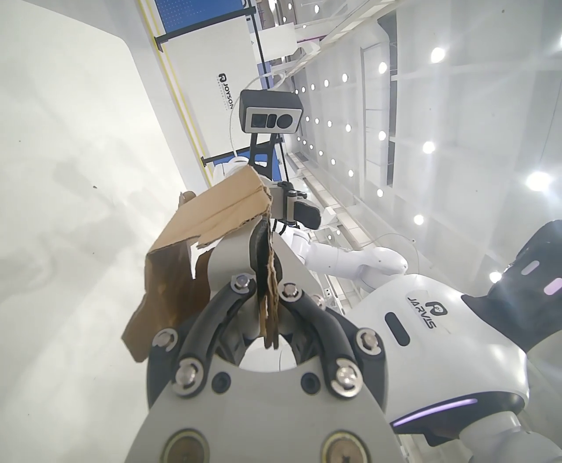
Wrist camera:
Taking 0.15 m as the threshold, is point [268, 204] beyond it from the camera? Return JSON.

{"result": false}

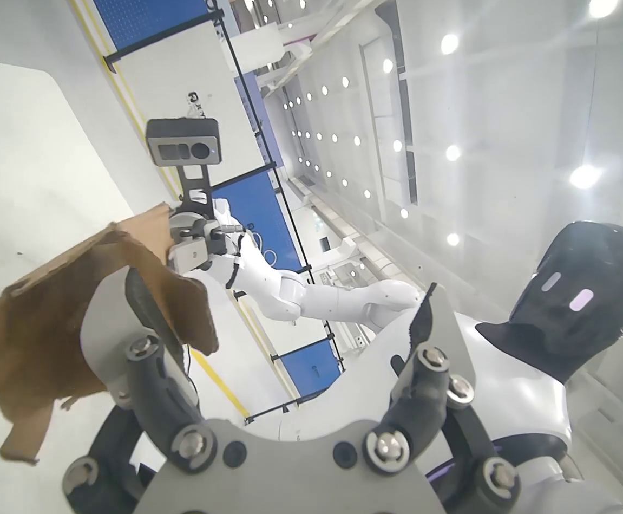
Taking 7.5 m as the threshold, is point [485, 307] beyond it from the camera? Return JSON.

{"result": false}

